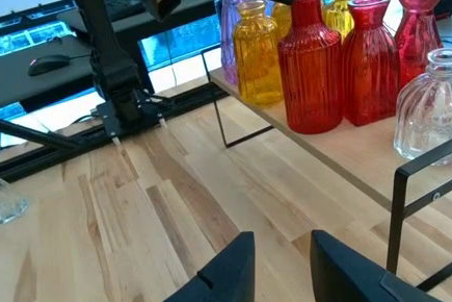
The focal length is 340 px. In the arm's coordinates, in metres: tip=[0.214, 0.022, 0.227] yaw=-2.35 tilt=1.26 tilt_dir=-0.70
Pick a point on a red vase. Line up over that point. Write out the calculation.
Red vase: at (309, 49)
Where the gripper would land: below the image
Offset right in the image ~ 0.036 m
Offset up in the image ~ 0.237 m
Image right, in the arm's axes = (cos(yaw), sin(yaw)) = (cos(-2.35), sin(-2.35)) = (-0.703, -0.711)
Image up, in the arm's axes = (-sin(yaw), cos(yaw)) = (0.711, -0.703)
Move = offset right * image right + offset up * image up = 0.036 * (-0.703, -0.711) + 0.237 * (0.711, -0.703) = (0.143, -0.192) m
Target = tip + move = (0.214, 0.022) + (0.143, -0.192) = (0.357, -0.170) m
Length of the move = sqrt(0.143**2 + (-0.192)**2) = 0.239 m
Lined up before the move (within 0.02 m)? 0.239 >= 0.02, so no
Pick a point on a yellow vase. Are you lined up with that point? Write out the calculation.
Yellow vase: at (336, 15)
Where the gripper would land: below the image
Offset right in the image ~ 0.068 m
Offset up in the image ~ 0.273 m
Image right, in the arm's axes = (cos(yaw), sin(yaw)) = (cos(-2.35), sin(-2.35)) = (-0.703, -0.711)
Image up, in the arm's axes = (-sin(yaw), cos(yaw)) = (0.711, -0.703)
Move = offset right * image right + offset up * image up = 0.068 * (-0.703, -0.711) + 0.273 * (0.711, -0.703) = (0.146, -0.240) m
Target = tip + move = (0.214, 0.022) + (0.146, -0.240) = (0.360, -0.218) m
Length of the move = sqrt(0.146**2 + (-0.240)**2) = 0.281 m
Lined up (within 0.02 m)? 0.281 >= 0.02, so no
